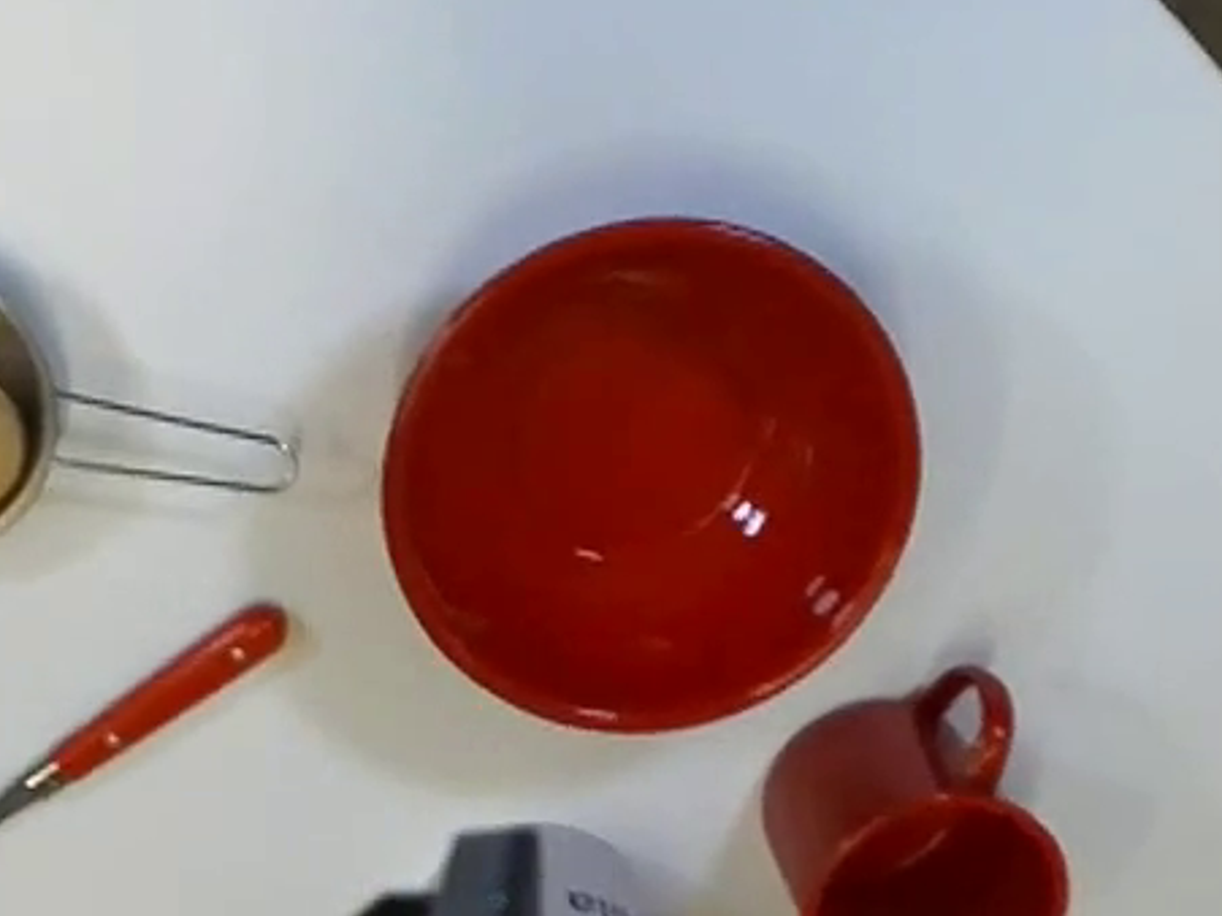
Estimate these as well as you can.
[request] Splitting the photo down the middle, which half would be wrong to throw away if the red mug is needed, right or left?
[reply] right
[request] Should the camera swing right or left to bring the red mug toward the centre of the view?
[reply] right
